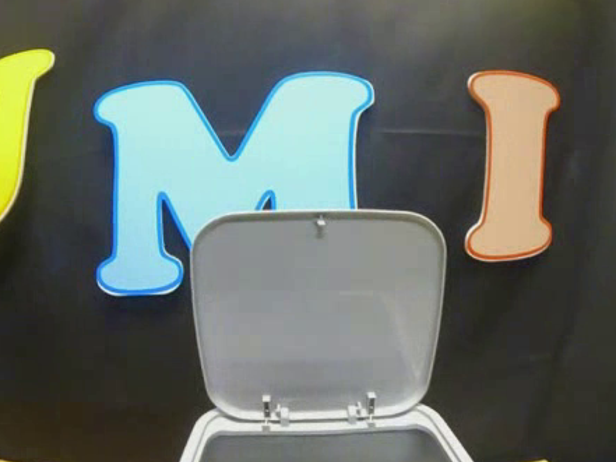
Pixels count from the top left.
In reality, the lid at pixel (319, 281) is seven inches wide.
